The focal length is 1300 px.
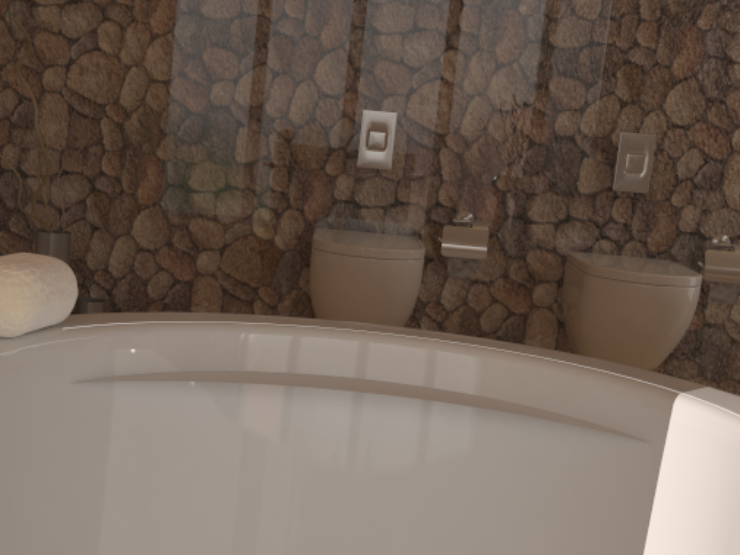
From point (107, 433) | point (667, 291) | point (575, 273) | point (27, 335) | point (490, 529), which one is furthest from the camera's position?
point (575, 273)

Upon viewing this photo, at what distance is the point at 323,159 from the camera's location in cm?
457

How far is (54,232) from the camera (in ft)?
14.1

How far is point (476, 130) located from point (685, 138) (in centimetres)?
71

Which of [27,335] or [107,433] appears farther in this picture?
[107,433]

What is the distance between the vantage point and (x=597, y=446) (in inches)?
54.9

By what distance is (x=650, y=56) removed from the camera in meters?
4.55

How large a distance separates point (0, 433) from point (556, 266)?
3575 mm

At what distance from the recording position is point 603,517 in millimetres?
1383

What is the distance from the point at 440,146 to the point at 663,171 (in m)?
0.76

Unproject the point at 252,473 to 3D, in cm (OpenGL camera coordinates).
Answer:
(-13, -23, -147)

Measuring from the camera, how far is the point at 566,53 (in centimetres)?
454

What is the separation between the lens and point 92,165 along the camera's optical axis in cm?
455

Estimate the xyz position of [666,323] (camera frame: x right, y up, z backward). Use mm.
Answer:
(926, -148, -4206)

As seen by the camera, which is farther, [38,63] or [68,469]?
[38,63]

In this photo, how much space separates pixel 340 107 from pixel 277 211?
421mm

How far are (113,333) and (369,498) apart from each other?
357mm

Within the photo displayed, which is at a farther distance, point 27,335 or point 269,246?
point 269,246

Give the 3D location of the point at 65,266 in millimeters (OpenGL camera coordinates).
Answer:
(-317, 12, -1329)

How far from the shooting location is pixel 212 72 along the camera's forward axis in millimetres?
4524

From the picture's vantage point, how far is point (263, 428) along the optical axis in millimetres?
1476

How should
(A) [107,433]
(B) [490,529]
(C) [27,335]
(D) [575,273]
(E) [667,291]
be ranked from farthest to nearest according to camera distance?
(D) [575,273] → (E) [667,291] → (B) [490,529] → (A) [107,433] → (C) [27,335]

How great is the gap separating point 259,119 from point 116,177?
549mm
